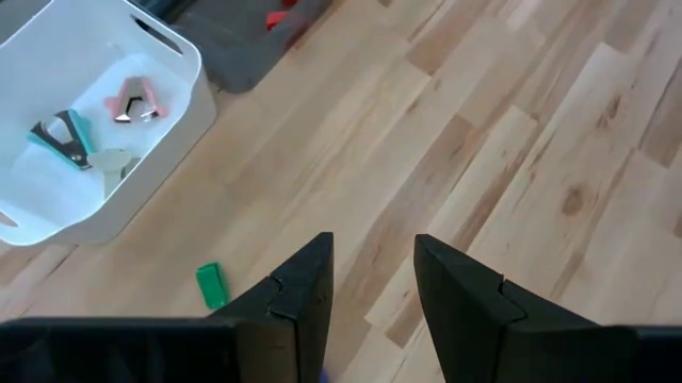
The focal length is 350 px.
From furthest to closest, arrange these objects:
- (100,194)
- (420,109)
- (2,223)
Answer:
(420,109) → (100,194) → (2,223)

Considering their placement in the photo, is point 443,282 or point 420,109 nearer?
point 443,282

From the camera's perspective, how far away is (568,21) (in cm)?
43.1

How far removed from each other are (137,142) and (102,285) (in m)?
0.139

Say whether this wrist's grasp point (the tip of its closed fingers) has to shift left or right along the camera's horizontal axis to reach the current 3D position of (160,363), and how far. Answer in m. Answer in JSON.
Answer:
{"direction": "left", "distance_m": 0.029}

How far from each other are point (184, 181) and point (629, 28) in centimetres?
56.9

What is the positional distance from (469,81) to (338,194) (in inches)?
8.07

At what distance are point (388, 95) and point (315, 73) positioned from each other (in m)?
0.084

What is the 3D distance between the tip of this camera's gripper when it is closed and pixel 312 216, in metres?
0.236

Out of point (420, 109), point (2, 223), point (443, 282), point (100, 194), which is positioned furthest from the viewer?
point (420, 109)

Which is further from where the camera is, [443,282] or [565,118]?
[565,118]

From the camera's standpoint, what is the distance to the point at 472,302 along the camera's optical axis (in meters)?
0.069

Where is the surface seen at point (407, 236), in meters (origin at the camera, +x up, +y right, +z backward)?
(-0.042, 0.064, -0.345)

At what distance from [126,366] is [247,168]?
324 millimetres

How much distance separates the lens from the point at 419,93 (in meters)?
0.387

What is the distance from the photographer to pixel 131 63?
0.362 meters

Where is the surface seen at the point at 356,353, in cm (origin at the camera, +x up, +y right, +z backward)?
(-14.5, 1.2, -31.4)

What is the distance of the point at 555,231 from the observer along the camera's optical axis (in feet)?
1.182

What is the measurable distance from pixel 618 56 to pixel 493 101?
0.186 meters

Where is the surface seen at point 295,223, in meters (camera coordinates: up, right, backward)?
(-0.028, -0.047, -0.338)

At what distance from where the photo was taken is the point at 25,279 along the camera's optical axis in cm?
30.4

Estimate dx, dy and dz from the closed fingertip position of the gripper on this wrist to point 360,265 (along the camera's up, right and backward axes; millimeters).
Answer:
(-49, 7, -225)

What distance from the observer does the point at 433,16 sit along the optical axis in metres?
0.415

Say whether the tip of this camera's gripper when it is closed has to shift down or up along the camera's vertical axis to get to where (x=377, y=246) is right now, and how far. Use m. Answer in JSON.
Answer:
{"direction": "down", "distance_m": 0.031}

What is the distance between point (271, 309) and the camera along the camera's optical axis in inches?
2.40

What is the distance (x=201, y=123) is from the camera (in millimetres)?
338

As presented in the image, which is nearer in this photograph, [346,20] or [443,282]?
[443,282]
